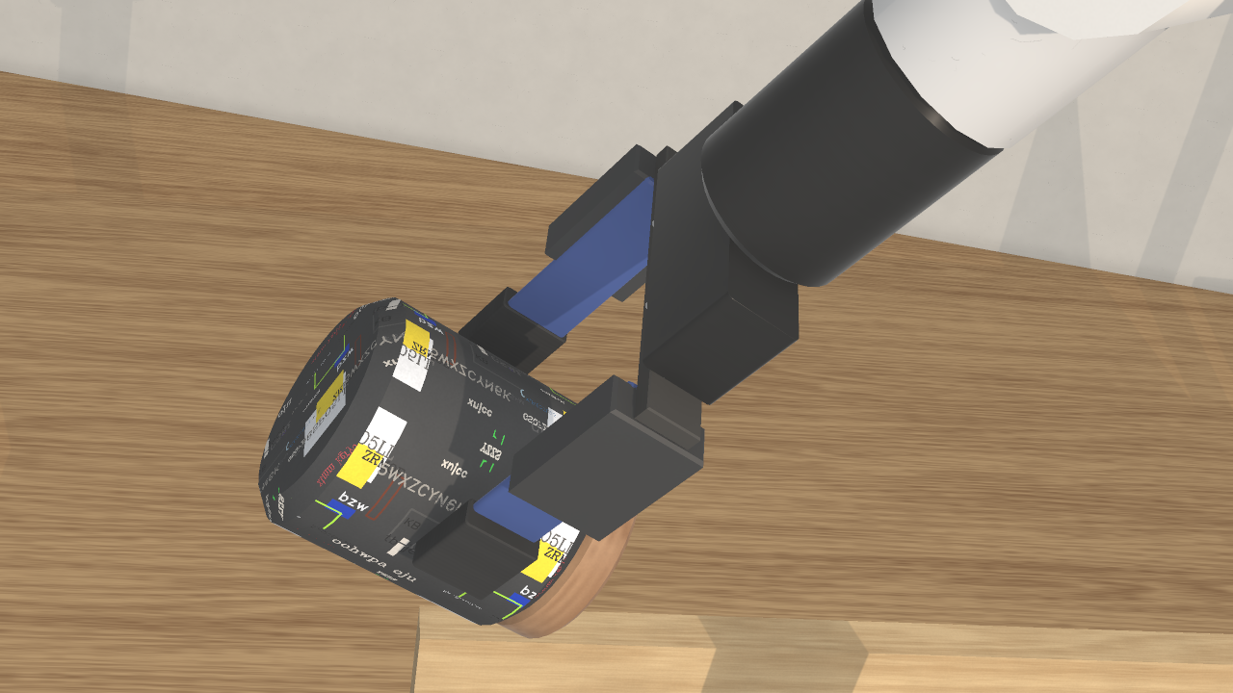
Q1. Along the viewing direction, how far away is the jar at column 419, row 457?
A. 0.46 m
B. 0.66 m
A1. A

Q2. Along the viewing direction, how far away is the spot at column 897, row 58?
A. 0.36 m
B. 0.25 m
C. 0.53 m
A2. A

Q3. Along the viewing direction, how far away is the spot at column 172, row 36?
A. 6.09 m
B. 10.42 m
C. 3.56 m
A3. C

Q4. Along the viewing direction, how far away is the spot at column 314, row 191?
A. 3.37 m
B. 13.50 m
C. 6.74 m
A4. A

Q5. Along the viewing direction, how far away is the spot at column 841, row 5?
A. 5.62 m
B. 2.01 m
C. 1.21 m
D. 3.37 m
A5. D

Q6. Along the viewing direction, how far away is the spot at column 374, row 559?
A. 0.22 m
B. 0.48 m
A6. B

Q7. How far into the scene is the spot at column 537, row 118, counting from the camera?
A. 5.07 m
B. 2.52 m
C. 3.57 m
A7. C

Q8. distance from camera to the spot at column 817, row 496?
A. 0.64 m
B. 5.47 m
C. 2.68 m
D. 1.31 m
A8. C

